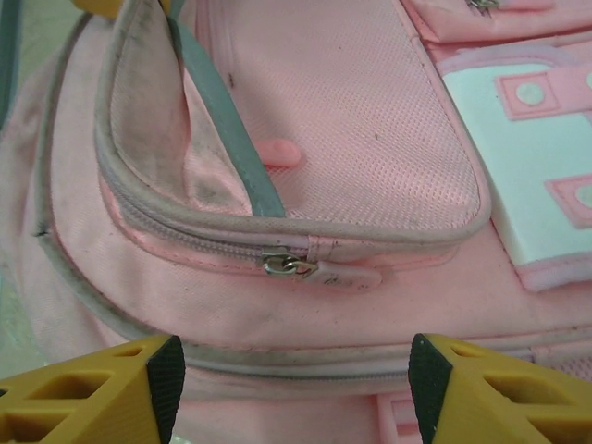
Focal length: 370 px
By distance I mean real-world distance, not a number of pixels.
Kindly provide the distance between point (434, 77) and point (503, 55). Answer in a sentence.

The direct distance between point (434, 77) and point (503, 55) works out to 4.3 cm.

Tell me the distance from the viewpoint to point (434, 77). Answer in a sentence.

The picture puts point (434, 77) at a depth of 17.3 cm.

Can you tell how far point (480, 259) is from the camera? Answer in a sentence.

In this image, the depth of point (480, 259) is roughly 14.6 cm.

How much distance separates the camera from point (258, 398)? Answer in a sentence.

From the lens, point (258, 398) is about 12.8 cm away.

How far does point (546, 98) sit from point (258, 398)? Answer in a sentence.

Measured in 3D, the distance from point (258, 398) to point (546, 98) is 18.6 cm.

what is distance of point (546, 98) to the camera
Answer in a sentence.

Looking through the camera, point (546, 98) is about 17.3 cm away.

